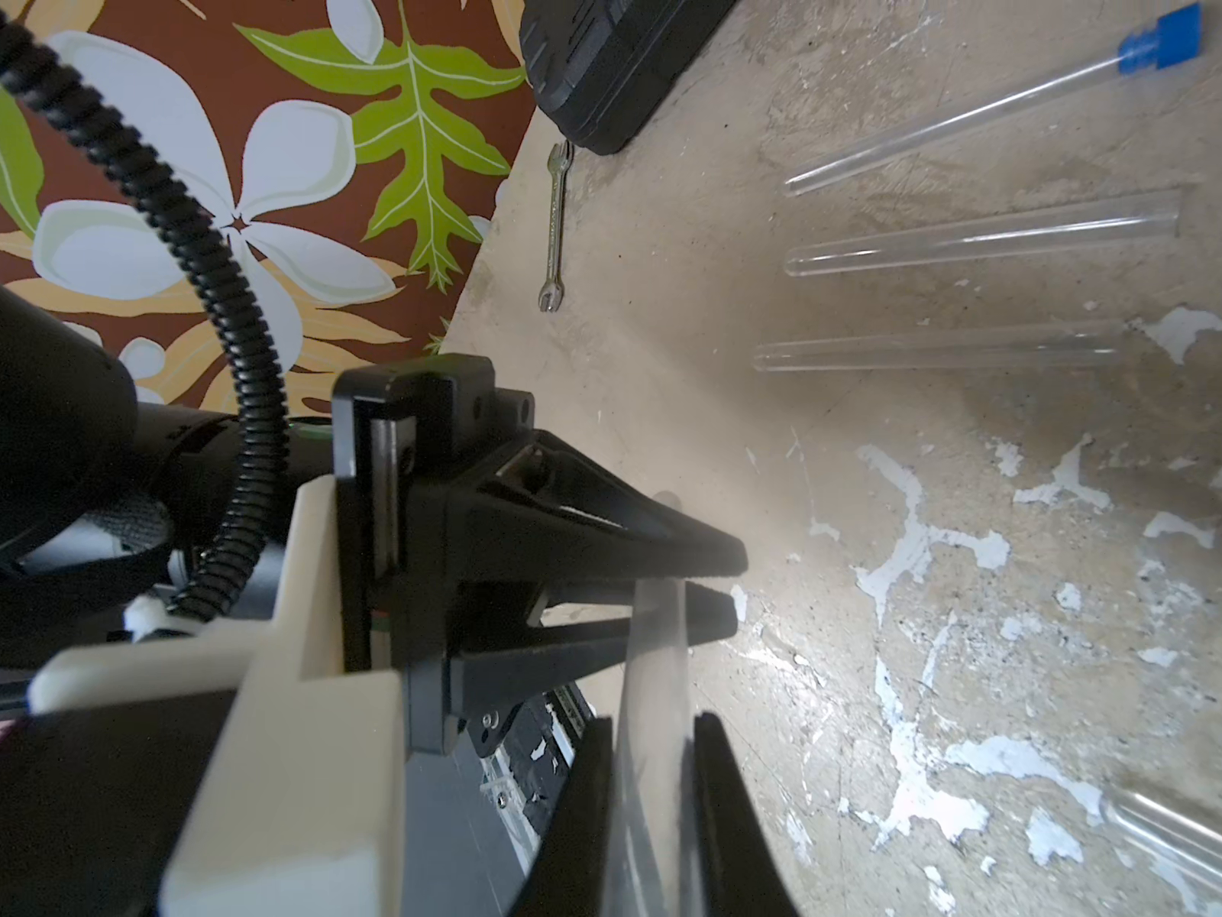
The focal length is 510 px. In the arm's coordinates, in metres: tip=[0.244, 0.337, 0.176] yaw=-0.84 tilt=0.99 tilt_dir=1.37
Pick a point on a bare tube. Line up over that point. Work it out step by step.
Bare tube: pixel (1107, 221)
Going straight down, the gripper lands at: (646, 749)
Gap right in the picture ~ 0.089 m
Gap up in the picture ~ 0.153 m
Picture right, in the arm's axes = (cos(yaw), sin(yaw)) = (cos(-0.84), sin(-0.84)) = (0.667, -0.745)
Picture up, in the arm's axes = (-sin(yaw), cos(yaw)) = (0.745, 0.667)
Move = gap right * picture right + gap up * picture up = 0.089 * (0.667, -0.745) + 0.153 * (0.745, 0.667) = (0.173, 0.036) m
Target = tip + move = (0.244, 0.337) + (0.173, 0.036) = (0.417, 0.373) m
Length of the move = sqrt(0.173**2 + 0.036**2) = 0.177 m
Already lined up (within 0.02 m)? 0.177 >= 0.02, so no
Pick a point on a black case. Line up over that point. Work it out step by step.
Black case: pixel (609, 52)
Going straight down, the gripper lands at: (646, 749)
Gap right in the picture ~ -0.121 m
Gap up in the picture ~ 0.352 m
Picture right, in the arm's axes = (cos(yaw), sin(yaw)) = (cos(-0.84), sin(-0.84)) = (0.667, -0.745)
Picture up, in the arm's axes = (-sin(yaw), cos(yaw)) = (0.745, 0.667)
Move = gap right * picture right + gap up * picture up = -0.121 * (0.667, -0.745) + 0.352 * (0.745, 0.667) = (0.182, 0.325) m
Target = tip + move = (0.244, 0.337) + (0.182, 0.325) = (0.426, 0.662) m
Length of the move = sqrt(0.182**2 + 0.325**2) = 0.372 m
Already lined up (within 0.02 m)? 0.372 >= 0.02, so no
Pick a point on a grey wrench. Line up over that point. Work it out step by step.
Grey wrench: pixel (552, 300)
Going straight down, the gripper lands at: (646, 749)
Gap right in the picture ~ -0.245 m
Gap up in the picture ~ 0.257 m
Picture right, in the arm's axes = (cos(yaw), sin(yaw)) = (cos(-0.84), sin(-0.84)) = (0.667, -0.745)
Picture up, in the arm's axes = (-sin(yaw), cos(yaw)) = (0.745, 0.667)
Move = gap right * picture right + gap up * picture up = -0.245 * (0.667, -0.745) + 0.257 * (0.745, 0.667) = (0.028, 0.354) m
Target = tip + move = (0.244, 0.337) + (0.028, 0.354) = (0.272, 0.691) m
Length of the move = sqrt(0.028**2 + 0.354**2) = 0.355 m
Already lined up (within 0.02 m)? 0.355 >= 0.02, so no
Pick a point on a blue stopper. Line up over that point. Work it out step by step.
Blue stopper: pixel (1163, 46)
Going straight down, the gripper lands at: (646, 749)
Gap right in the picture ~ 0.113 m
Gap up in the picture ~ 0.204 m
Picture right, in the arm's axes = (cos(yaw), sin(yaw)) = (cos(-0.84), sin(-0.84)) = (0.667, -0.745)
Picture up, in the arm's axes = (-sin(yaw), cos(yaw)) = (0.745, 0.667)
Move = gap right * picture right + gap up * picture up = 0.113 * (0.667, -0.745) + 0.204 * (0.745, 0.667) = (0.227, 0.052) m
Target = tip + move = (0.244, 0.337) + (0.227, 0.052) = (0.471, 0.389) m
Length of the move = sqrt(0.227**2 + 0.052**2) = 0.233 m
Already lined up (within 0.02 m)? 0.233 >= 0.02, so no
